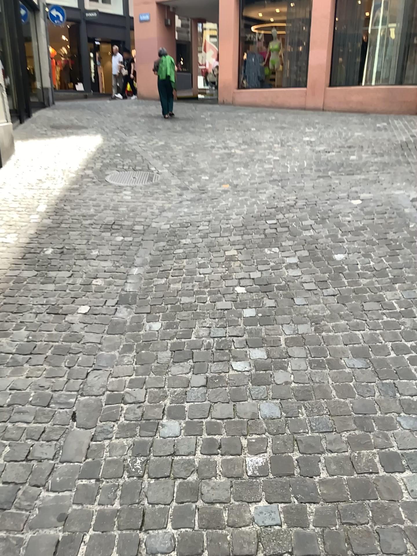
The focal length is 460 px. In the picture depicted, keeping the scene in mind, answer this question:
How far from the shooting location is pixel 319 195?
4.61m

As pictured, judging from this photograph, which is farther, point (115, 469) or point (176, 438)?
point (176, 438)

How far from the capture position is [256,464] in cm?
179

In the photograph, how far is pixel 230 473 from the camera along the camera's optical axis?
1765 mm

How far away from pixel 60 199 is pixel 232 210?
1.90 meters

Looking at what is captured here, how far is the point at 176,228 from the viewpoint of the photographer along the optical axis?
13.7 ft

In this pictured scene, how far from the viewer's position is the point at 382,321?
262cm

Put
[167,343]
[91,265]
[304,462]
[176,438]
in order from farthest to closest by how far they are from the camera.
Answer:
[91,265] > [167,343] > [176,438] > [304,462]

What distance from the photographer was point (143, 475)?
1.77 meters

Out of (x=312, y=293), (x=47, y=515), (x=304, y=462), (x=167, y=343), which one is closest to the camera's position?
(x=47, y=515)

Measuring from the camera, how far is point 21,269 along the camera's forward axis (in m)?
3.48

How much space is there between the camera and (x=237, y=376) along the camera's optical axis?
228cm

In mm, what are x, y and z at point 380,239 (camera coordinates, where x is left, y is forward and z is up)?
(-1354, 3629, 259)

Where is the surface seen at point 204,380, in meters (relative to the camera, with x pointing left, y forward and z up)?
(0.02, 2.27, -0.53)

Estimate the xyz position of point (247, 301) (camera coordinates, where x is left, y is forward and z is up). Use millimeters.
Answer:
(-254, 2939, -191)

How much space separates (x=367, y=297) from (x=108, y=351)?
1.59 meters

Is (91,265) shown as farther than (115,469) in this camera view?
Yes

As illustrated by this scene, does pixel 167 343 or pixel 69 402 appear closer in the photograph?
pixel 69 402

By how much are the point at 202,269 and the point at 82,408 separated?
154cm

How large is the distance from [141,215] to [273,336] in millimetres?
2387

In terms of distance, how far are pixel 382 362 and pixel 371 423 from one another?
44 centimetres

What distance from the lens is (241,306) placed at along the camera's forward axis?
289 centimetres

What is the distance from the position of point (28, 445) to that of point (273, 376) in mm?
1142
